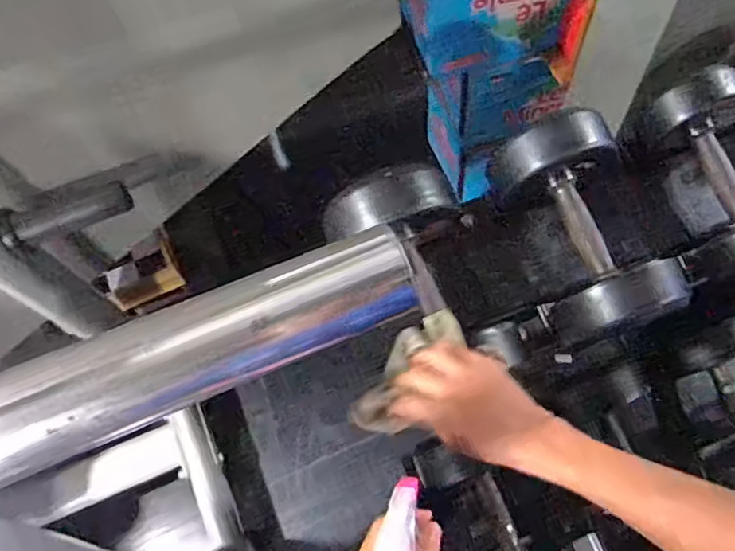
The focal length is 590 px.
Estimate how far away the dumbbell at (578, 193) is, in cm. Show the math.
Endpoints: (544, 116), (635, 327)
Real size ≈ 27.9 cm
Size in pixels = √((635 - 544)² + (327 - 116)²) = 230 px
Distance = focal length × real size / size in pixels = 590 × 27.9 / 230 = 71.6 cm
